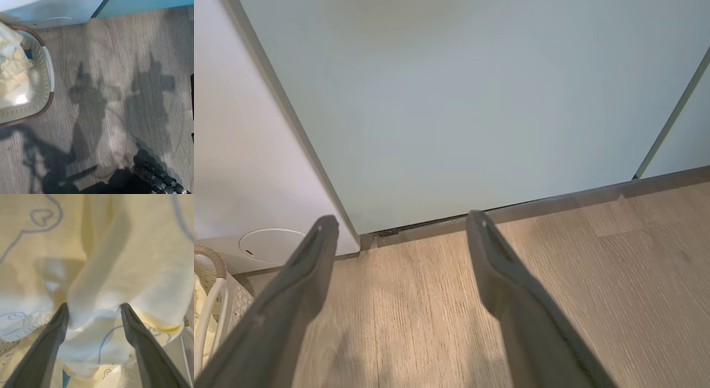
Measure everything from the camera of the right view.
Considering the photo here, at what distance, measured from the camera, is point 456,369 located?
425 mm

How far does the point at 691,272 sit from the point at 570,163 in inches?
10.36

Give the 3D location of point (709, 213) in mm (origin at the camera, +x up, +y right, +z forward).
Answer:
(-30, 423, 564)

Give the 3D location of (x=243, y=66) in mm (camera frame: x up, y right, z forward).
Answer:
(101, -163, 218)

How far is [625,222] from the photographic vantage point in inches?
21.93

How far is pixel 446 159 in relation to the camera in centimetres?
36.3

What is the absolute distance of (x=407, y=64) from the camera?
25.6cm

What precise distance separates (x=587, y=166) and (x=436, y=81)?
0.263 metres

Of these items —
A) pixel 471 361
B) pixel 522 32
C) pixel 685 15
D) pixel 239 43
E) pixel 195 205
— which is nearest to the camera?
pixel 239 43

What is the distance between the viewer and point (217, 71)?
0.216 meters

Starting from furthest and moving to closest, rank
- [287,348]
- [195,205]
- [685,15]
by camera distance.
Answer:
[195,205]
[685,15]
[287,348]

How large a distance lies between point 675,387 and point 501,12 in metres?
0.477

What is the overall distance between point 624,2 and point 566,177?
0.230 m

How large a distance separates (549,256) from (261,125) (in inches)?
17.51

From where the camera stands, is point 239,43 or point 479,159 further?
point 479,159

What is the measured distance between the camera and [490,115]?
32.5 cm

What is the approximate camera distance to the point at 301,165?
315 millimetres

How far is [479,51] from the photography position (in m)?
0.264

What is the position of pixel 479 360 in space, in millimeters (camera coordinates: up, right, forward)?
(-224, 36, 433)

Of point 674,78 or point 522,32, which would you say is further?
point 674,78

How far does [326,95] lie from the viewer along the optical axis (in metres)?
0.258

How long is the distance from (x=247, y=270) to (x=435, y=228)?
1.049 ft

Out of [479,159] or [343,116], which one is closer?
[343,116]
